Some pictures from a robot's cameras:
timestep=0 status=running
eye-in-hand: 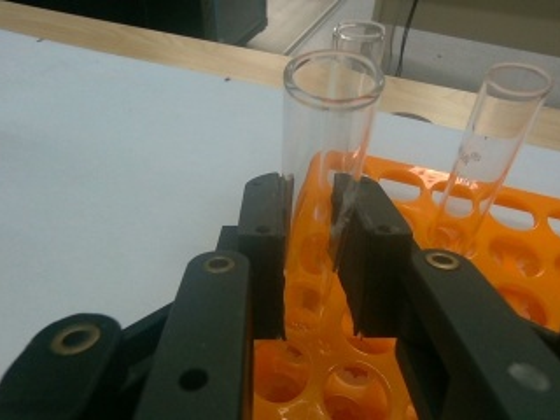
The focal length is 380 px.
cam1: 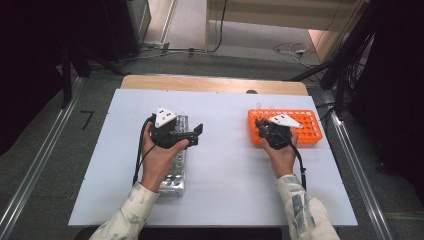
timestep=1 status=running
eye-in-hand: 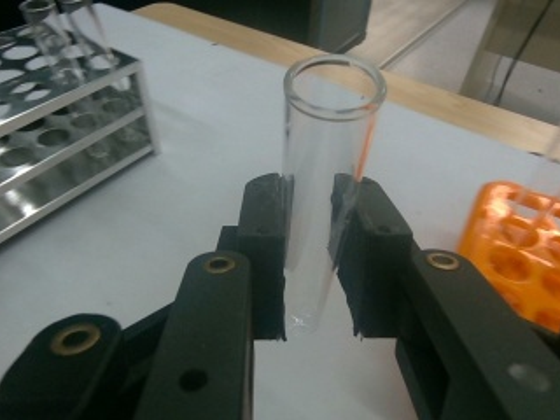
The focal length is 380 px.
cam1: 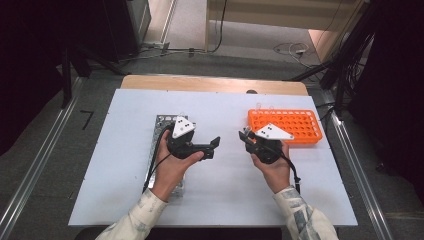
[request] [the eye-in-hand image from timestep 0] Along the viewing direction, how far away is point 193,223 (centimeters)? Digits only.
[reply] 20.9
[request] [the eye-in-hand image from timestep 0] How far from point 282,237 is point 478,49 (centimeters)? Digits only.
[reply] 235.3
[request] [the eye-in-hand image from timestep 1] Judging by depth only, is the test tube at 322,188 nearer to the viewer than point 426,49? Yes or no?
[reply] Yes
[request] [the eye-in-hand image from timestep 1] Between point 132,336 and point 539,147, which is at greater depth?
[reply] point 539,147
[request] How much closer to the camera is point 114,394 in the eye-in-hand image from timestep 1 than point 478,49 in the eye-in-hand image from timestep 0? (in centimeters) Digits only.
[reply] 194.5
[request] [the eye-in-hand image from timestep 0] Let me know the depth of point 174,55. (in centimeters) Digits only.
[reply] 39.2
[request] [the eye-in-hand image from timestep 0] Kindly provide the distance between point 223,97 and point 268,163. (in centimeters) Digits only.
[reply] 8.8
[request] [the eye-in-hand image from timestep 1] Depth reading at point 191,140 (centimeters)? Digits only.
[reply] 30.2
